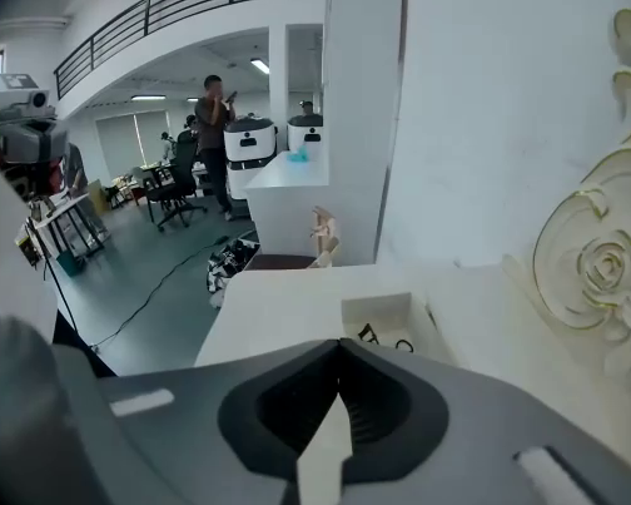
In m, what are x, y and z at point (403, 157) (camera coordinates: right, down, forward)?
(0.334, -0.373, 0.635)

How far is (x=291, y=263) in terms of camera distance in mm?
1012

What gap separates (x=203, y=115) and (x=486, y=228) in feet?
8.892

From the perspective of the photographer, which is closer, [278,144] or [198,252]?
[198,252]

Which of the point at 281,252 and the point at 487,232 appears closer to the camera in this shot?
the point at 487,232

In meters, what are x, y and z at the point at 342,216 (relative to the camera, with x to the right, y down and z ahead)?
(0.131, -0.180, 0.914)

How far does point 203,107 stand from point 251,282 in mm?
2501

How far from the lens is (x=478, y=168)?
27.5 centimetres

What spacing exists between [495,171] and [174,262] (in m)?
2.407

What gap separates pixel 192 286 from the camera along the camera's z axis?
5.011 ft

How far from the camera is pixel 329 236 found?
0.695 m

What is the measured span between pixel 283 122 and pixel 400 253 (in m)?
2.737

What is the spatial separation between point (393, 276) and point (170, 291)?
6.118ft

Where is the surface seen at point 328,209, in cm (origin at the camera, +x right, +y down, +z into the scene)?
(6.1, -20.5, 89.4)

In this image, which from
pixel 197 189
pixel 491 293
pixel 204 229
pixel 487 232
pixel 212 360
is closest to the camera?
pixel 491 293

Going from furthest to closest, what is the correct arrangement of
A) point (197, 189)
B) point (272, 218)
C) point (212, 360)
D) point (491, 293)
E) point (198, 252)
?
point (197, 189) → point (198, 252) → point (272, 218) → point (212, 360) → point (491, 293)

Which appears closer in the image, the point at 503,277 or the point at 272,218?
the point at 503,277

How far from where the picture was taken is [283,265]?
3.304ft

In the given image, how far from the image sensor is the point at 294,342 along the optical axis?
0.852 feet

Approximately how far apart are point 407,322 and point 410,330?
12mm

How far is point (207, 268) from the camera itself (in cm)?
169.5

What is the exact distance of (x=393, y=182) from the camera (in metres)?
0.755

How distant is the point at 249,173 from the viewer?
83.54 inches
